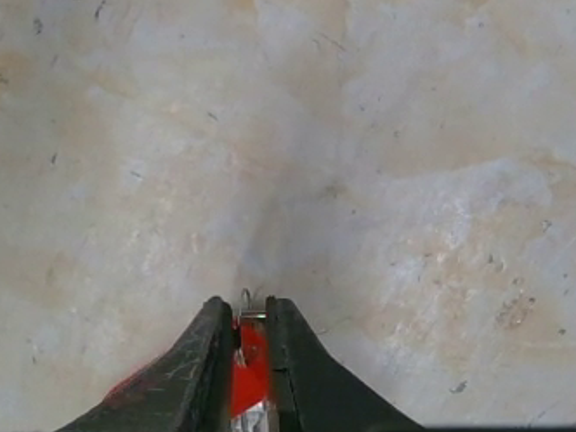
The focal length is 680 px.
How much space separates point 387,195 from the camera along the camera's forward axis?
0.521ft

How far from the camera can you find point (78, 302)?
6.45 inches

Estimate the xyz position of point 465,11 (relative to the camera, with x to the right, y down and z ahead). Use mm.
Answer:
(40, -46, 152)

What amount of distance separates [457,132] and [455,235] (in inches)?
0.94

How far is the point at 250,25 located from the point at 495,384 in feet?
0.338

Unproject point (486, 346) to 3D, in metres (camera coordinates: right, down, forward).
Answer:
(0.048, 0.031, 0.164)

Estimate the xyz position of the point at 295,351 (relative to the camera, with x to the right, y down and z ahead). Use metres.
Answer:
(0.001, 0.021, 0.108)

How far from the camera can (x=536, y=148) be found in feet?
0.514

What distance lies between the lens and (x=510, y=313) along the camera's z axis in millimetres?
163

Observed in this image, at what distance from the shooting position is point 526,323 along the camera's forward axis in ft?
0.535

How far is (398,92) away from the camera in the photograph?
0.509ft

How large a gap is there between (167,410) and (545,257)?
108 millimetres

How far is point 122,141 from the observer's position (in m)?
0.158

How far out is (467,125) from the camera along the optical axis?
6.15 inches

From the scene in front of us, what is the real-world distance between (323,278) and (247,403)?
35 millimetres

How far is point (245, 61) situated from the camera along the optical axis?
15.4 centimetres

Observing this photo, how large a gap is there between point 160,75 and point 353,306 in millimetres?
70

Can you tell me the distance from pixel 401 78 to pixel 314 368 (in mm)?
79
